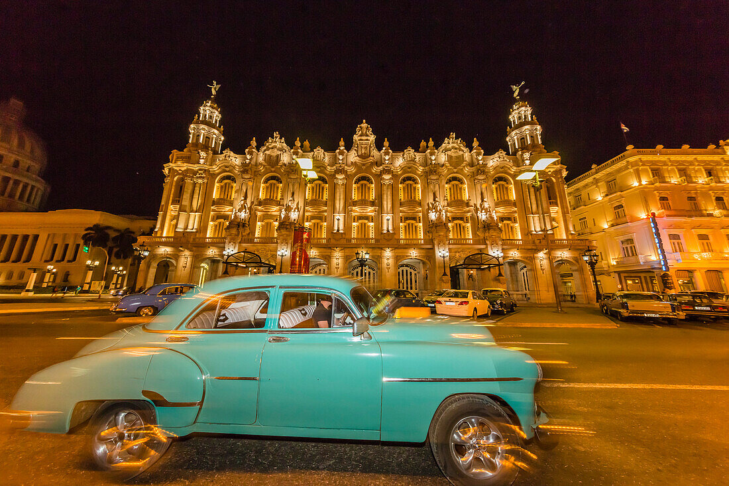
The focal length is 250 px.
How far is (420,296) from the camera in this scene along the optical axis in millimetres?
25188

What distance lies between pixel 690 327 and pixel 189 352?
18666 millimetres

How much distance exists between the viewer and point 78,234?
46.7 metres

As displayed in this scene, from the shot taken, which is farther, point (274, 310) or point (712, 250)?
point (712, 250)

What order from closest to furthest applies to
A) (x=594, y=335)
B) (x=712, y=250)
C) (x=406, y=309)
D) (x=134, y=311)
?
(x=406, y=309)
(x=594, y=335)
(x=134, y=311)
(x=712, y=250)

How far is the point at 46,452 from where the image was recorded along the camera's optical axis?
246 centimetres

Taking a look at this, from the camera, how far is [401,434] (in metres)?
2.26

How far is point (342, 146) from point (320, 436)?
105 feet

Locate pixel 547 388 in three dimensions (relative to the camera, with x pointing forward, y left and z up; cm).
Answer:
(428, -310, -247)

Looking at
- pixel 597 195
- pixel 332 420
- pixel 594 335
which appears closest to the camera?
pixel 332 420

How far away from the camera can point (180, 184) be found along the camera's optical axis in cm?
2967

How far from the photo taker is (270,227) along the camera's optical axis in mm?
28469

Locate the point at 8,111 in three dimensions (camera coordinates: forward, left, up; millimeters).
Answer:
(64375, 91152, 33578)

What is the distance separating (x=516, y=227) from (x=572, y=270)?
6.89 m

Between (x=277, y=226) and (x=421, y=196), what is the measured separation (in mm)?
16542

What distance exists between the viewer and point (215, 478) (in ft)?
7.09

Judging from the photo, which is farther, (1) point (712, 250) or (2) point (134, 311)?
(1) point (712, 250)

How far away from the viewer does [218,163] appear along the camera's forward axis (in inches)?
1186

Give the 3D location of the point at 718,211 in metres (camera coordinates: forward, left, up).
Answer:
(27.30, -38.36, 3.45)

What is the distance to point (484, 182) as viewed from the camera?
93.8 feet

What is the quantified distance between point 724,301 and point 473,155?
2239 centimetres

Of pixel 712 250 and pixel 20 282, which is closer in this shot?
pixel 712 250

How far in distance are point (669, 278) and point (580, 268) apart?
9.10m
